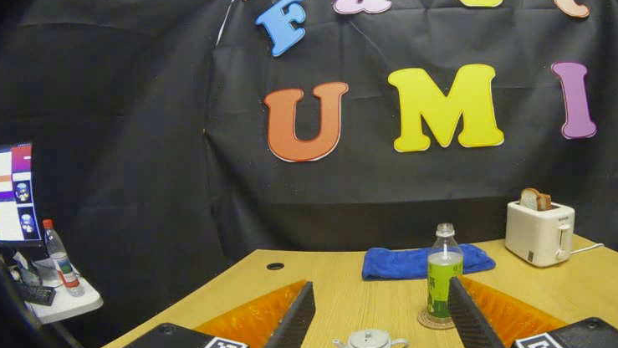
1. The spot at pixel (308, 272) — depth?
69.7 centimetres
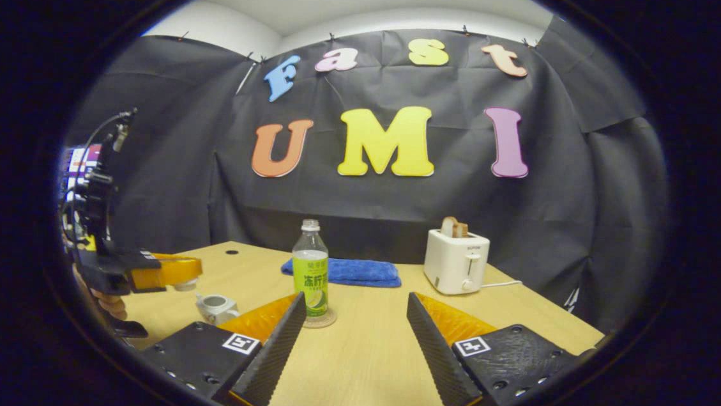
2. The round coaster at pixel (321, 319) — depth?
31.7 centimetres
